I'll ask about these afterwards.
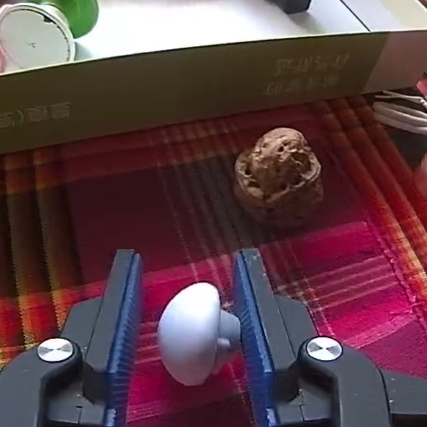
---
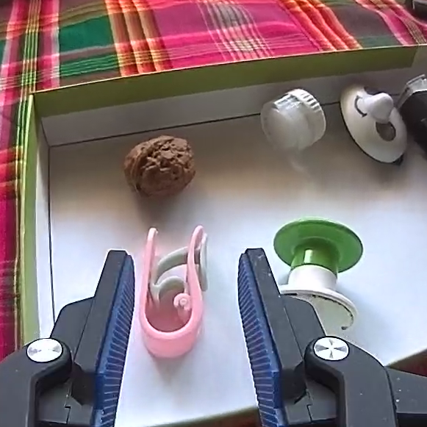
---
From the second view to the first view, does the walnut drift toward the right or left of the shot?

right

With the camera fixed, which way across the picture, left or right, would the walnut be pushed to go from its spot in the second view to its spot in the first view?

right

